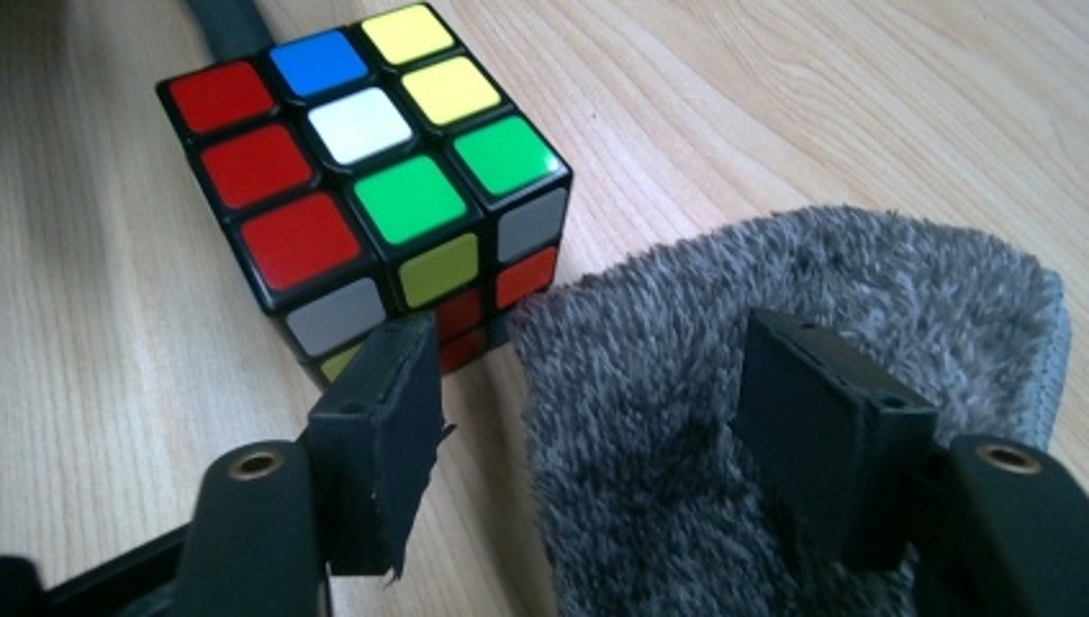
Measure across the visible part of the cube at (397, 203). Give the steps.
True size ≈ 7.5 cm
Edge pixels: (313, 35), (473, 355)
Apparent size = √((473 − 313)² + (355 − 35)²) = 358 px
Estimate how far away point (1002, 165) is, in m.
0.19
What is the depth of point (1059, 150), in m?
0.20
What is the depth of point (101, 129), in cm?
16.3
